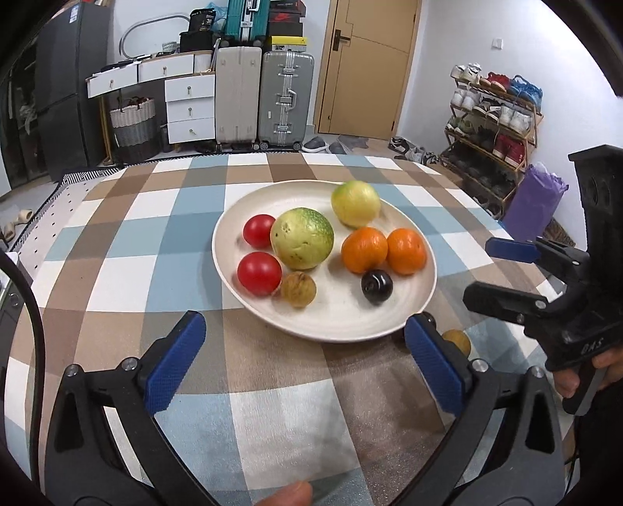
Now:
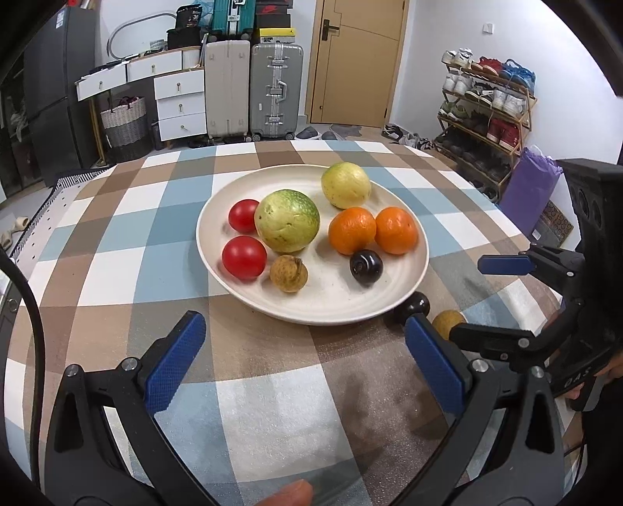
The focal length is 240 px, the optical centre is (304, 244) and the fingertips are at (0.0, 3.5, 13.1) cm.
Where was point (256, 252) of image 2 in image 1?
[271, 268]
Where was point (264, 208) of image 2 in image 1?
[281, 226]
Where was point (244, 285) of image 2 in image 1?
[258, 299]
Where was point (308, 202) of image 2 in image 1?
[324, 222]
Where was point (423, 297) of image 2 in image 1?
[430, 317]
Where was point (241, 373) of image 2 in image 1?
[254, 385]
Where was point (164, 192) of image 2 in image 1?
[176, 200]
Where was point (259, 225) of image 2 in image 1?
[276, 242]
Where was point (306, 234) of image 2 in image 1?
[320, 253]
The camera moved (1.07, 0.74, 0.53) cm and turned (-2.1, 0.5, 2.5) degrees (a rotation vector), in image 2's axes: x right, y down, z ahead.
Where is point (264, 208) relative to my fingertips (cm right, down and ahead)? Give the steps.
Match in image 1: (281, 226)
Lens distortion: small
With the camera's turn undone = (281, 226) rotated by (2.1, -0.5, -2.5) degrees = (278, 218)
Parallax in x = 278 - 264 = 14 px
Pixels from centre = 278 - 304 = -26 px
Depth = (focal length * move right - pixels from centre * move ahead) / parallax = (240 * 1.07 - (-26) * 0.53) / 14 = (256.8 - (-13.78)) / 14 = 270.58 / 14 = 19.3 cm
Right of the camera = (x - centre x) * depth / focal length = (264 - 304) * 19.3 / 240 = -3.2 cm
Down from the camera = (y - centre y) * depth / focal length = (208 - 244) * 19.3 / 240 = -2.9 cm
From the fingertips = (right, down, depth) - fingertips = (-3.2, -2.9, 19.3) - (0.0, 3.5, 13.1) = (-3.2, -6.4, 6.2) cm
Between the fingers? no
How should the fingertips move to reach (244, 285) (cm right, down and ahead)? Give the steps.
Match in image 1: (258, 299)
Lens distortion: too large to triangulate
Depth ≈ 18.5 cm
Right of the camera ≈ -4.8 cm
Down from the camera ≈ 3.2 cm
From the fingertips = (right, down, depth) - fingertips = (-4.8, 3.2, 18.5) - (0.0, 3.5, 13.1) = (-4.8, -0.3, 5.4) cm
Between the fingers? no
